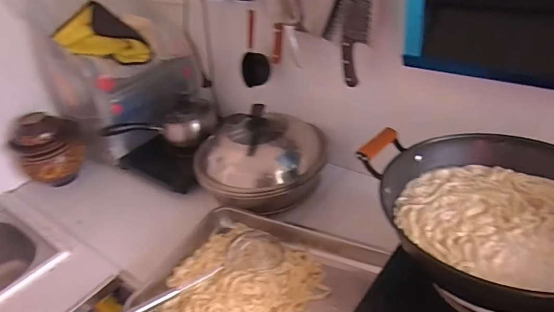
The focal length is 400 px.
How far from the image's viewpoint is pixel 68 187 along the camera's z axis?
1227 millimetres

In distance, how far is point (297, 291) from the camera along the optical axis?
2.630ft

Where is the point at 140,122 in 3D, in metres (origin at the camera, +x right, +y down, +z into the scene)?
(-0.430, -0.106, 1.279)

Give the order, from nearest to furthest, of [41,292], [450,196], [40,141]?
[450,196] → [41,292] → [40,141]

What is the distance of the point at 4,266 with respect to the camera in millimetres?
1234

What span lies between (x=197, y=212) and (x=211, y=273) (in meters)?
0.295

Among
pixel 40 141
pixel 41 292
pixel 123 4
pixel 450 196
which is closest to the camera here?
pixel 450 196

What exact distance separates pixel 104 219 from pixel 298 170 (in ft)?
1.739

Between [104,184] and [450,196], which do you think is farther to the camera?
[104,184]

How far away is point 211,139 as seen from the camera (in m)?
1.089

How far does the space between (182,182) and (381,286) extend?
679 millimetres

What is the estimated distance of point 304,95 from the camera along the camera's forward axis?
3.423 ft

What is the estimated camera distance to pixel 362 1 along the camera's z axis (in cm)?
81.4

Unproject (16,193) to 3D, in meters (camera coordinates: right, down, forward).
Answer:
(-0.802, 0.116, 1.249)

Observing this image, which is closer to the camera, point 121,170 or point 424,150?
point 424,150

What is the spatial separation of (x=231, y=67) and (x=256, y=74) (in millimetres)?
188

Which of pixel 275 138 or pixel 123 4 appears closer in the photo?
pixel 275 138

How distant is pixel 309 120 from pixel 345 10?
31.1 cm

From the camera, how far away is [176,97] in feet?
4.168

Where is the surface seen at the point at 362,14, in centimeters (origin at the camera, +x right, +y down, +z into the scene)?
(17.5, -28.8, 82.8)

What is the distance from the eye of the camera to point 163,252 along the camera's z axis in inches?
39.94

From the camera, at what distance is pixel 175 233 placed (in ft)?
3.487

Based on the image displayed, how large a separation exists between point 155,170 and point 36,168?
0.340 meters
